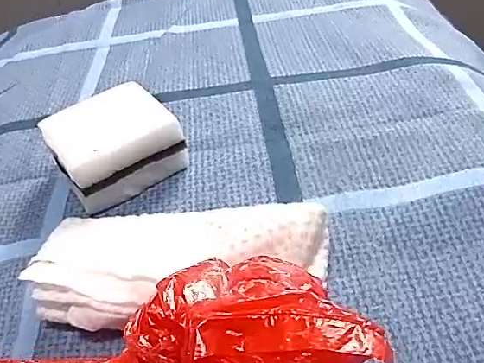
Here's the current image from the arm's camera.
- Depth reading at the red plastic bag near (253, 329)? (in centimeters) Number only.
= 10.6
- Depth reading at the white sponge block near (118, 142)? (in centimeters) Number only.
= 22.1
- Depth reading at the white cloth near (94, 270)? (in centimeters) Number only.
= 18.3
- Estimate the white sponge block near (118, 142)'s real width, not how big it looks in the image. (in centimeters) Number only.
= 5.4
